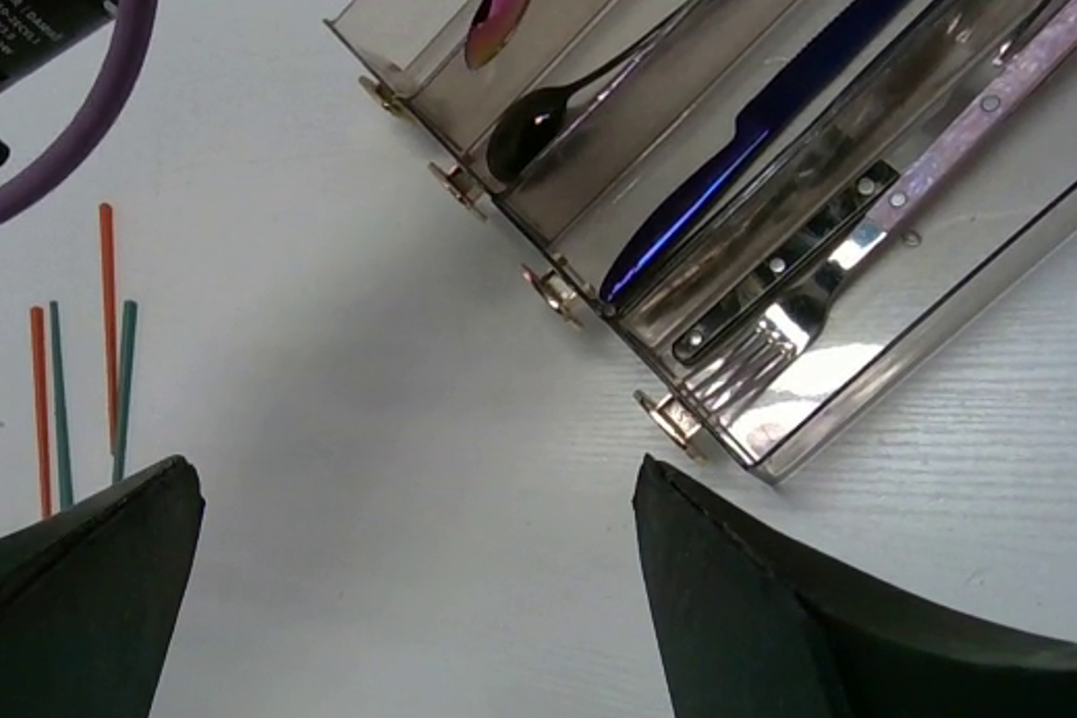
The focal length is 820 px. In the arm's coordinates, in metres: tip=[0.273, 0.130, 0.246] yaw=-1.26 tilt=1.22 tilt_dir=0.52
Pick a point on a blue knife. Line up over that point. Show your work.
Blue knife: at (868, 15)
Going straight down, the gripper lands at: (703, 556)
Error right in the picture ≈ 0.092 m
Error up in the picture ≈ 0.232 m
Picture right, in the arm's axes = (cos(yaw), sin(yaw)) = (cos(-1.26), sin(-1.26)) = (0.306, -0.952)
Picture up, in the arm's axes = (-sin(yaw), cos(yaw)) = (0.952, 0.306)
Move = error right × picture right + error up × picture up = 0.092 × (0.306, -0.952) + 0.232 × (0.952, 0.306) = (0.249, -0.017) m
Goal = tip + move = (0.273, 0.130) + (0.249, -0.017) = (0.522, 0.113) m
Distance to move = √(0.249² + (-0.017)²) = 0.250 m
Lined up before the move (within 0.02 m)? 0.250 ≥ 0.02, so no
